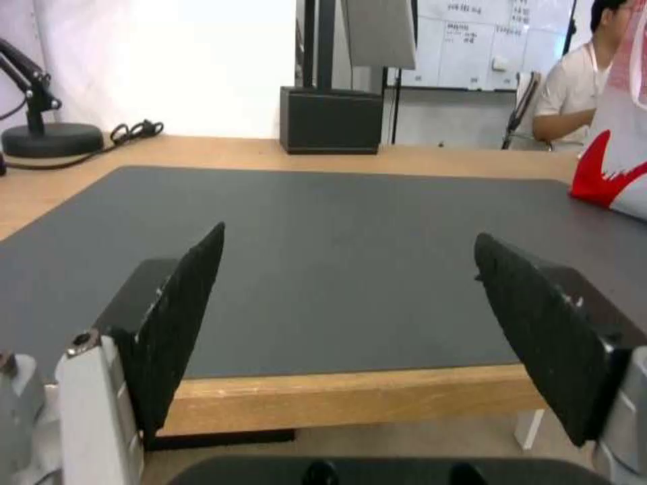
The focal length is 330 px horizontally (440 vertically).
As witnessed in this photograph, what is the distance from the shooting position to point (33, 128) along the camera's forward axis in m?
0.570

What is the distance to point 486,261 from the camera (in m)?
0.118

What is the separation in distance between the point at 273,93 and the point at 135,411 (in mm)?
764

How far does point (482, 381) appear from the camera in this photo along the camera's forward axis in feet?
0.705

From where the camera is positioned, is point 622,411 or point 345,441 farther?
point 345,441

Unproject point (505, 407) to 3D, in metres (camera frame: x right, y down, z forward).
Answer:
(0.125, 0.085, 0.223)

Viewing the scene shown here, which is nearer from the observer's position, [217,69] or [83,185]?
[83,185]

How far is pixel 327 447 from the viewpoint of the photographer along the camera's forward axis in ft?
3.668

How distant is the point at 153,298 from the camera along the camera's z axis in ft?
0.282

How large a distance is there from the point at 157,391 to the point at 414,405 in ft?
0.560

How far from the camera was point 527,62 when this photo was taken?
2953mm

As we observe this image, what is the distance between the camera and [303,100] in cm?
64.0

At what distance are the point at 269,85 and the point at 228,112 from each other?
0.357 feet

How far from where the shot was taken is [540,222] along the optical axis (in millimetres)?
439

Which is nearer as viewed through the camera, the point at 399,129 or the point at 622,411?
the point at 622,411

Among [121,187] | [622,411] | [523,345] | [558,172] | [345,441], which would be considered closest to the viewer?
[622,411]

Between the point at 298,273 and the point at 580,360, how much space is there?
9.29 inches

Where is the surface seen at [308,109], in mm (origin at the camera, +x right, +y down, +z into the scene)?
(-29, -196, 648)

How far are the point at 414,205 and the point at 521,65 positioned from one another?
321.0 cm

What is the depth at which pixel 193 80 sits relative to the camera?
0.748 metres

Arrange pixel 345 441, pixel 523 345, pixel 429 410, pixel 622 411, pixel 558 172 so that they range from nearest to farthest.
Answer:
pixel 622 411 → pixel 523 345 → pixel 429 410 → pixel 558 172 → pixel 345 441

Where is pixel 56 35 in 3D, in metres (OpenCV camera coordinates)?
(-0.565, -0.328, 0.690)

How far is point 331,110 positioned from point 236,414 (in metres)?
0.544
